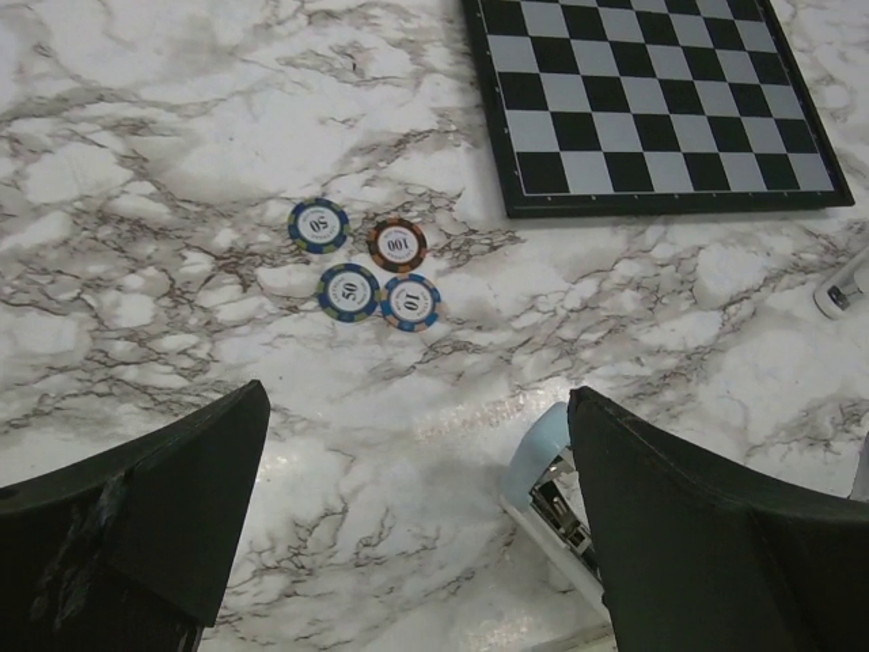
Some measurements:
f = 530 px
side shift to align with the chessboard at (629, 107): 15.8 centimetres right
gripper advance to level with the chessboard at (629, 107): 32.2 centimetres
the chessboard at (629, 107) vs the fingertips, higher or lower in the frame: higher
